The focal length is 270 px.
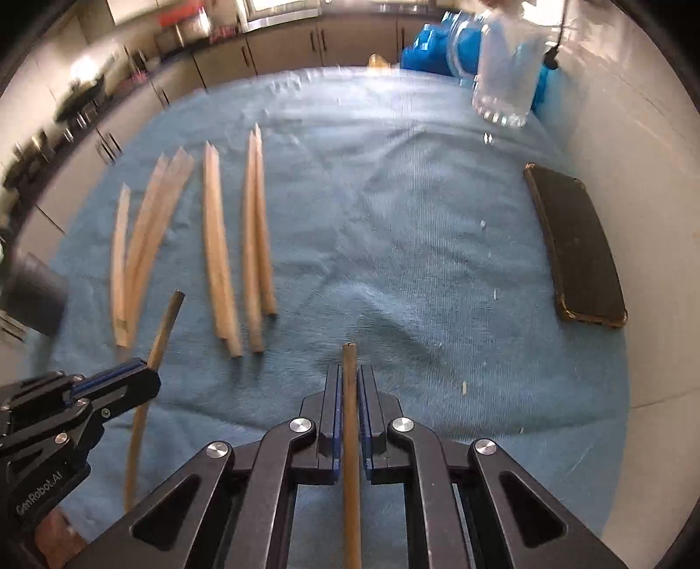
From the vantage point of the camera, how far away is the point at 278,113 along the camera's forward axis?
26.6cm

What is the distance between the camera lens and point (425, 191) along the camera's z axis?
0.19 m

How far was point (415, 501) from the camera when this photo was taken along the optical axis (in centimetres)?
5.1

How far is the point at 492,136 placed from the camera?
0.22 meters

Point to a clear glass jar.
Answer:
(503,65)

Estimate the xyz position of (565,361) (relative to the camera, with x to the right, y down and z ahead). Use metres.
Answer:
(0.143, 0.039, 0.129)

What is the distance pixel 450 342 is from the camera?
143mm

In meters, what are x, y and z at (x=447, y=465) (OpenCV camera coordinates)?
(0.028, 0.046, 0.061)

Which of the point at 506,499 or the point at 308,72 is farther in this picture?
the point at 308,72

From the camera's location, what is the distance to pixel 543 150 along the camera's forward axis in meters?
0.22

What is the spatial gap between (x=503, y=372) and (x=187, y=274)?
22.4 centimetres

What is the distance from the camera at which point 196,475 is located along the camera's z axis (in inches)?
2.03

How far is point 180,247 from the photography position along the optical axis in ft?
0.62

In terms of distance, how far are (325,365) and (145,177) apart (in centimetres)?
33.6

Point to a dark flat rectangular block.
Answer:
[577, 245]

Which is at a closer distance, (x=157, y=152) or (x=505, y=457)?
(x=505, y=457)

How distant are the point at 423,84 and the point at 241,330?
40.5cm

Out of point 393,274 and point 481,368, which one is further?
point 393,274

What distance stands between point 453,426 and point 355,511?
0.225 feet
